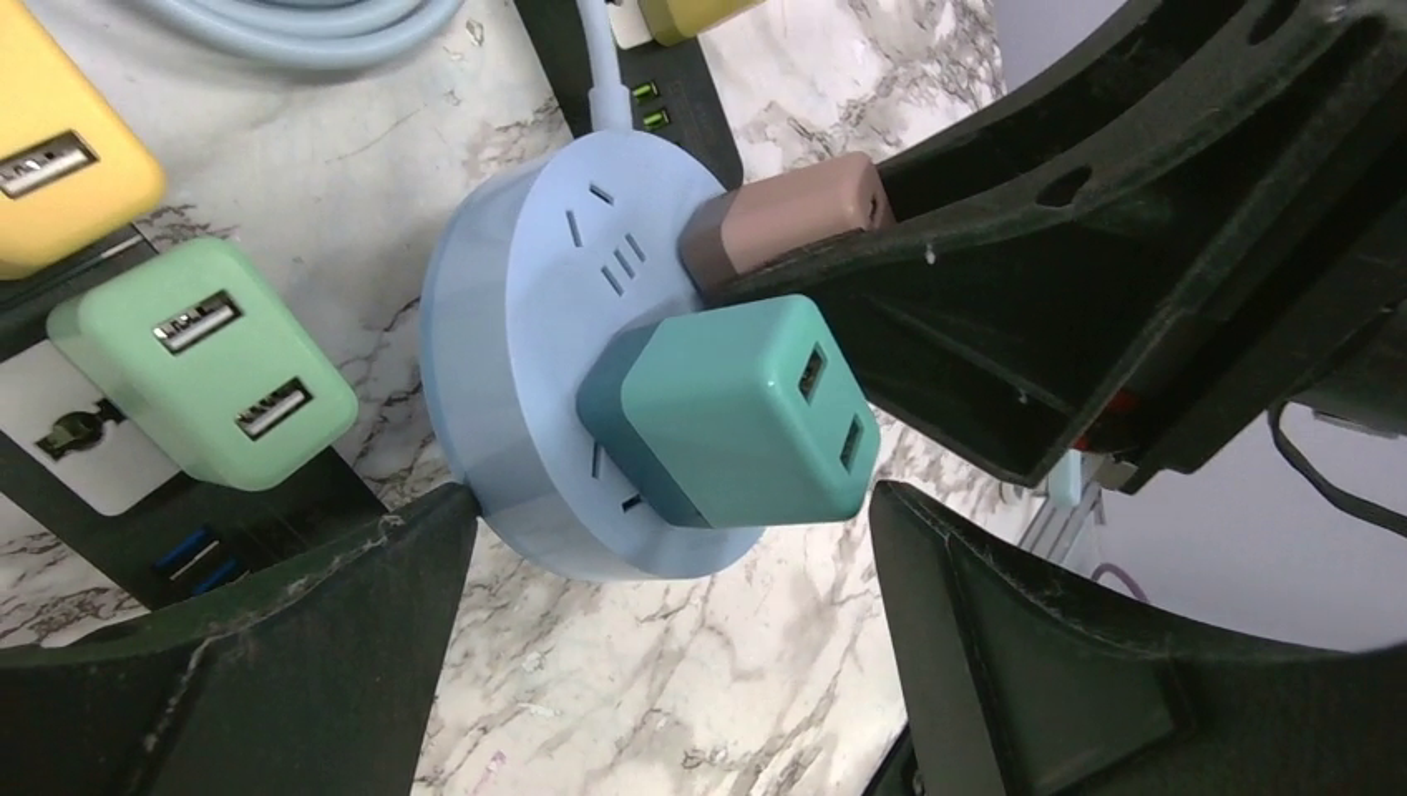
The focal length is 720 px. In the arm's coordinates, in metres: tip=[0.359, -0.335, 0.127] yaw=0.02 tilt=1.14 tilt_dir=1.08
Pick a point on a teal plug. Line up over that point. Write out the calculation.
Teal plug: pixel (725, 413)
Where the gripper would land: (675, 497)
Error right in the image ≈ -0.013 m, after correcting for the viewing angle (in raw pixels, the point is right of the landing spot)
Error up in the image ≈ 0.016 m
Image right, in the arm's axes = (cos(yaw), sin(yaw)) = (cos(0.02), sin(0.02)) = (1.000, 0.020)
Image up, in the arm's axes = (-sin(yaw), cos(yaw)) = (-0.020, 1.000)
Move = error right × image right + error up × image up = -0.013 × (1.000, 0.020) + 0.016 × (-0.020, 1.000) = (-0.013, 0.016) m
New position = tip + move = (0.359, -0.335) + (-0.013, 0.016) = (0.346, -0.319) m
Length of the move = √((-0.013)² + 0.016²) = 0.021 m
Lined up to begin with (within 0.02 m)? 0.021 ≥ 0.02, so no
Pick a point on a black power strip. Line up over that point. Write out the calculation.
Black power strip: pixel (666, 73)
Where the gripper would land: (675, 497)
Error right in the image ≈ 0.066 m
Error up in the image ≈ 0.142 m
Image right, in the arm's axes = (cos(yaw), sin(yaw)) = (cos(0.02), sin(0.02)) = (1.000, 0.020)
Image up, in the arm's axes = (-sin(yaw), cos(yaw)) = (-0.020, 1.000)
Move = error right × image right + error up × image up = 0.066 × (1.000, 0.020) + 0.142 × (-0.020, 1.000) = (0.063, 0.143) m
New position = tip + move = (0.359, -0.335) + (0.063, 0.143) = (0.422, -0.192) m
Length of the move = √(0.063² + 0.143²) = 0.156 m
Lined up to begin with (within 0.02 m)? 0.156 ≥ 0.02, so no
